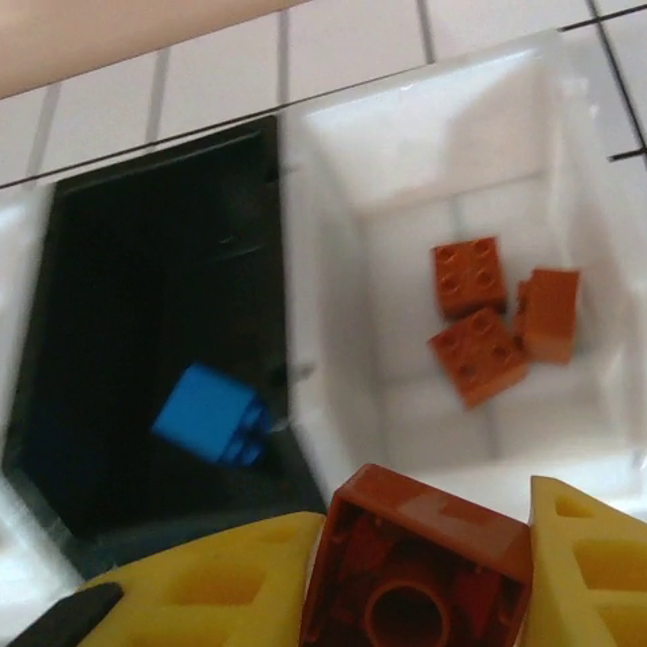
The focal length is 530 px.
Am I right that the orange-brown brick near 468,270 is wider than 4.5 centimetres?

no

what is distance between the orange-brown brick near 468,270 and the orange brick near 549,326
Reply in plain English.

Best guess: 4.8 centimetres.

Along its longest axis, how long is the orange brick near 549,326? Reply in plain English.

Around 3.9 centimetres, longest side.

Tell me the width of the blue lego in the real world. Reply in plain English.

Maybe 4.7 centimetres.

